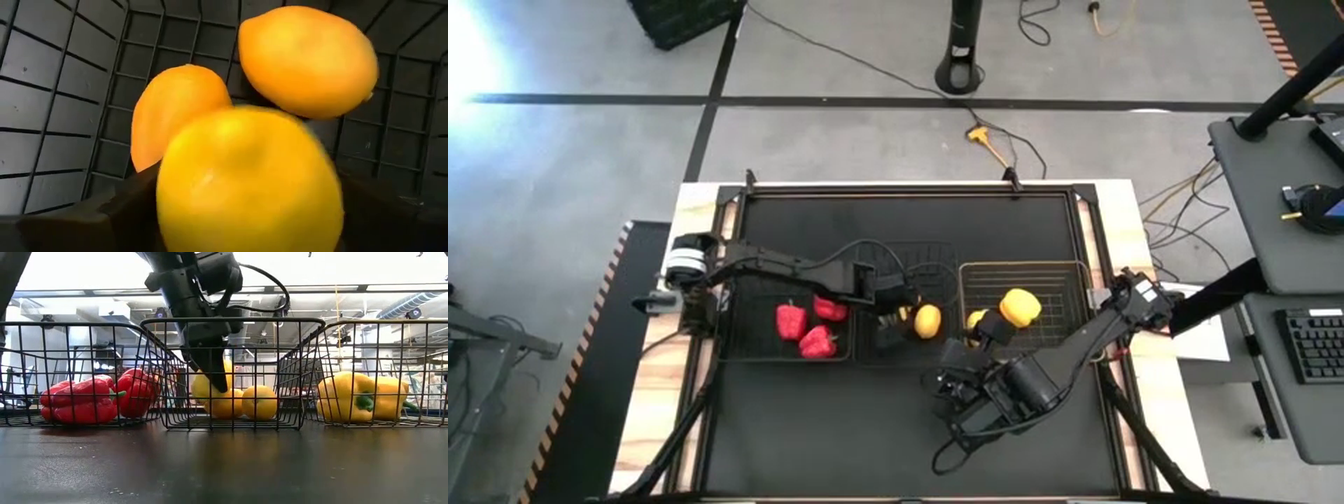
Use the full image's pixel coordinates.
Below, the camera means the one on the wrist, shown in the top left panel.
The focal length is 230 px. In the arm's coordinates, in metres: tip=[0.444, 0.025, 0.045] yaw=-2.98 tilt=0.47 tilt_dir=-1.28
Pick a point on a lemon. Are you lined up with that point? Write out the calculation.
Lemon: pixel (249, 183)
Spot straight below the gripper: (246, 167)
Error right in the image: about 0.001 m
Error up in the image: about -0.002 m
Image right, in the arm's axes = (cos(yaw), sin(yaw)) = (cos(-2.98), sin(-2.98)) = (-0.987, -0.161)
Image up, in the arm's axes = (-sin(yaw), cos(yaw)) = (0.161, -0.987)
Move = error right * image right + error up * image up = 0.001 * (-0.987, -0.161) + (-0.002) * (0.161, -0.987) = (-0.001, 0.002) m
Target = tip + move = (0.444, 0.025) + (-0.001, 0.002) = (0.443, 0.027) m
Distance to move = sqrt((-0.001)^2 + 0.002^2) = 0.002 m
Lined up (within 0.02 m)? 0.002 < 0.02, so yes
